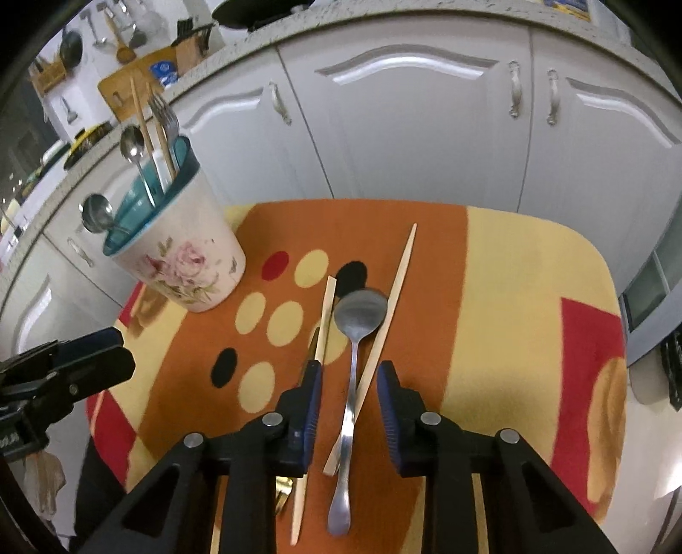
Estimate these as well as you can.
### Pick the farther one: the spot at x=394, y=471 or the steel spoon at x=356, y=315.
The steel spoon at x=356, y=315

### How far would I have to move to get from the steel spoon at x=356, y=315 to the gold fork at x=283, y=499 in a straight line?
5.5 in

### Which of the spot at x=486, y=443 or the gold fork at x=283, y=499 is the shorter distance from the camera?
The spot at x=486, y=443

